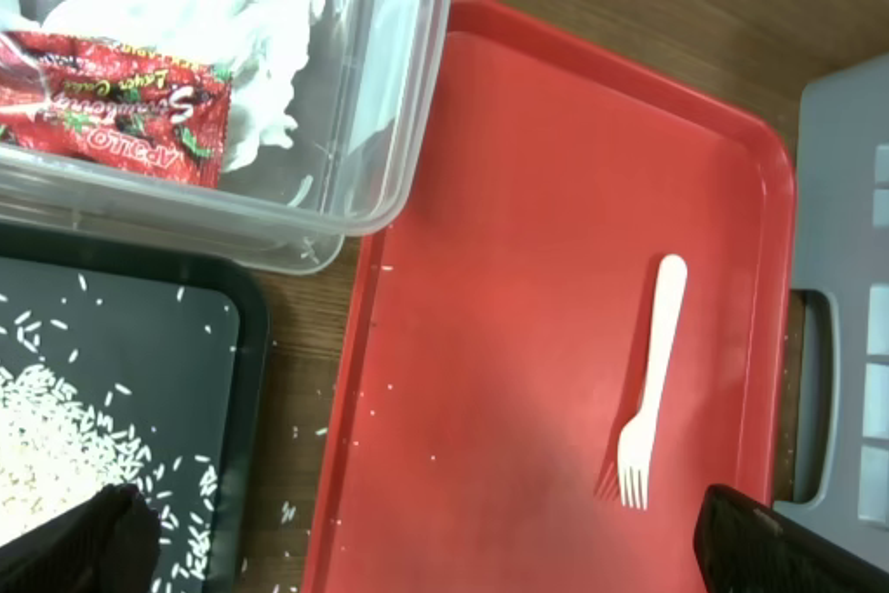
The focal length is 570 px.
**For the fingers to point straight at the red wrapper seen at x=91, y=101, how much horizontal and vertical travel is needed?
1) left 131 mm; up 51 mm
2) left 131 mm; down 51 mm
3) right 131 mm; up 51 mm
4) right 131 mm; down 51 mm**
1

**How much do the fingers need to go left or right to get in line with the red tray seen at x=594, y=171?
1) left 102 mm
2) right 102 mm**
2

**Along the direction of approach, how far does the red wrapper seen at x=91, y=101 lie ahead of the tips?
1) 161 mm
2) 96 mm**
1

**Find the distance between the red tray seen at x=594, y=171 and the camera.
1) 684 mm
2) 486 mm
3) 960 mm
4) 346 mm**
4

